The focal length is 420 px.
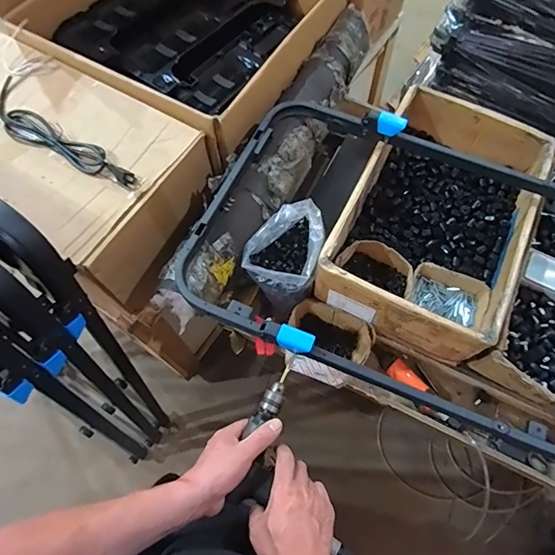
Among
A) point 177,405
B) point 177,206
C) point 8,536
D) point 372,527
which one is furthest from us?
point 177,405

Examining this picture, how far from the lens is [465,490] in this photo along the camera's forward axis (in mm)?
1289

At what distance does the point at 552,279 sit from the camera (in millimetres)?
846

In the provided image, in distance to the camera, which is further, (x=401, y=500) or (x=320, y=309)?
(x=401, y=500)

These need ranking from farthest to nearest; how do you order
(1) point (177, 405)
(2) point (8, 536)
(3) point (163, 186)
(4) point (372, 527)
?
(1) point (177, 405), (4) point (372, 527), (3) point (163, 186), (2) point (8, 536)

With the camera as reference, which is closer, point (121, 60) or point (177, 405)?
point (121, 60)

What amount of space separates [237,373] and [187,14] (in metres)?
1.101

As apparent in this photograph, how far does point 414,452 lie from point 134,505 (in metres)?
1.154

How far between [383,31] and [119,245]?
108.1cm

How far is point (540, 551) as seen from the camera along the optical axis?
4.225 ft

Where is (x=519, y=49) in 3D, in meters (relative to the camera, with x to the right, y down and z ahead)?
(0.850, -0.797, 1.383)

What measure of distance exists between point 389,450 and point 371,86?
1248mm

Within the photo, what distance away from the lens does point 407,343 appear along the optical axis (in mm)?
851

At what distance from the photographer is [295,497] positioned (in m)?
0.524

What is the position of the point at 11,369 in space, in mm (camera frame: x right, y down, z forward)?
(-399, 139, 673)

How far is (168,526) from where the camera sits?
1.674 feet

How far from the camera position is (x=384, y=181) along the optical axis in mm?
981

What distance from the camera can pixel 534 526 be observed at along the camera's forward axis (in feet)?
4.437

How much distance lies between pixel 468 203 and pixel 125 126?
75.8 centimetres

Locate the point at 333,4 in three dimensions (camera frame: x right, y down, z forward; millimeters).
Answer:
(135, -642, 964)

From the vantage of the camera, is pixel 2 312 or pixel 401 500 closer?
pixel 2 312

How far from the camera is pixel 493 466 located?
1.383m

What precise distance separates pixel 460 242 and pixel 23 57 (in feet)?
3.244
